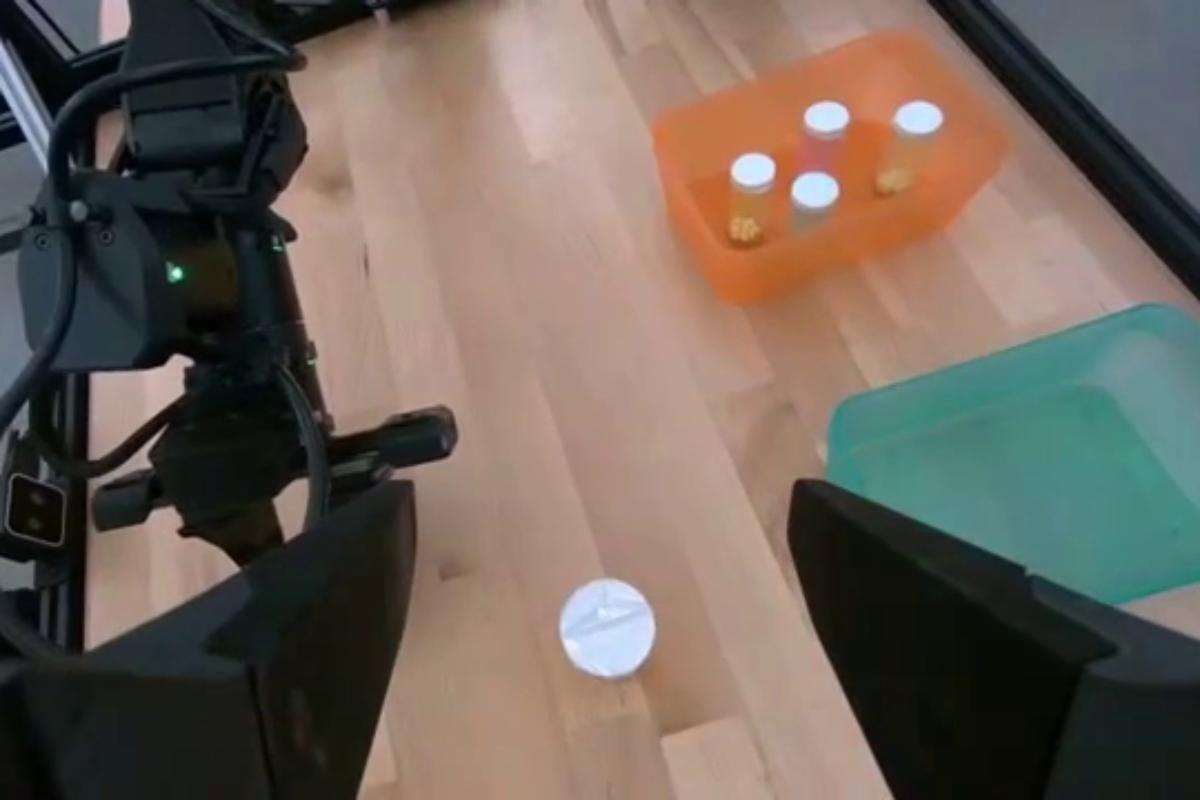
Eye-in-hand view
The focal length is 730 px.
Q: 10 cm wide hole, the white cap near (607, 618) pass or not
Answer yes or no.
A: yes
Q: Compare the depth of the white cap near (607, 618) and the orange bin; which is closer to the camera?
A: white cap
